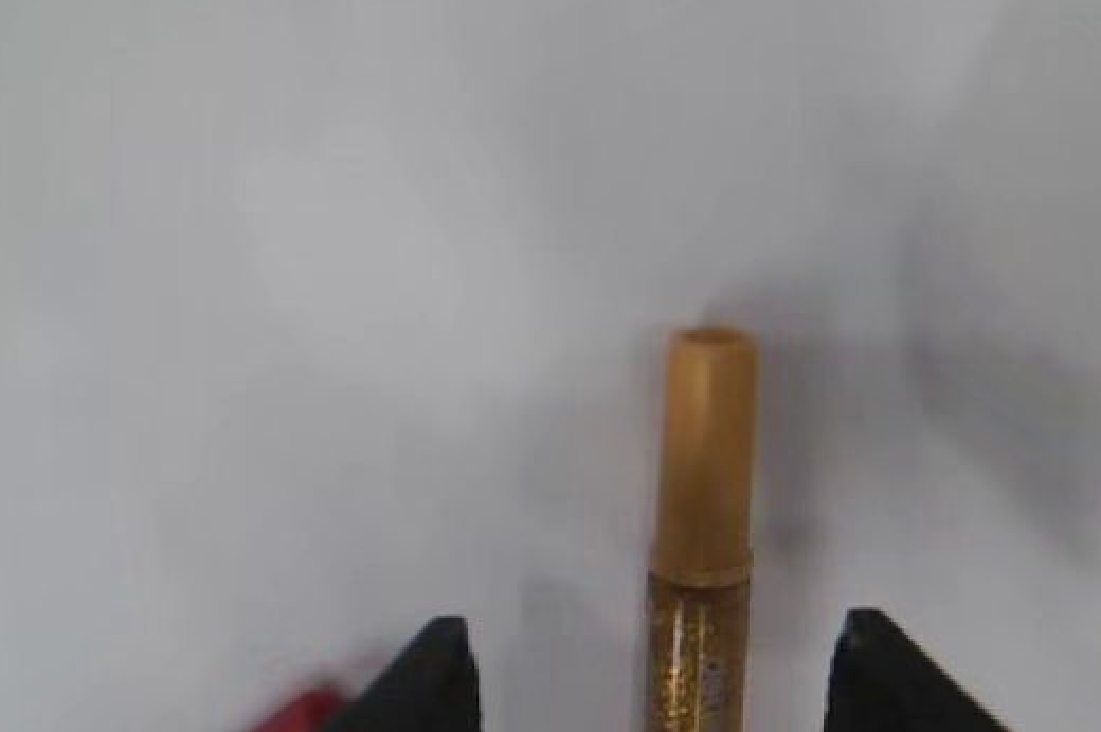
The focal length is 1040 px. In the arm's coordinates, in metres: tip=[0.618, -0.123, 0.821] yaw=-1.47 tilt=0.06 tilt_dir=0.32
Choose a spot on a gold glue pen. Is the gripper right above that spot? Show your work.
Gold glue pen: pixel (695, 678)
Going straight down, the gripper lands at: (646, 575)
Offset right in the image ≈ 0.007 m
Offset up in the image ≈ -0.013 m
Image right, in the arm's axes = (cos(yaw), sin(yaw)) = (cos(-1.47), sin(-1.47)) = (0.101, -0.995)
Image up, in the arm's axes = (-sin(yaw), cos(yaw)) = (0.995, 0.101)
Move = offset right · image right + offset up · image up = 0.007 · (0.101, -0.995) + (-0.013) · (0.995, 0.101) = (-0.012, -0.008) m
Goal = tip + move = (0.618, -0.123) + (-0.012, -0.008) = (0.606, -0.131) m
Length of the move = √((-0.012)² + (-0.008)²) = 0.014 m
Lined up (within 0.02 m)? 0.014 < 0.02, so yes
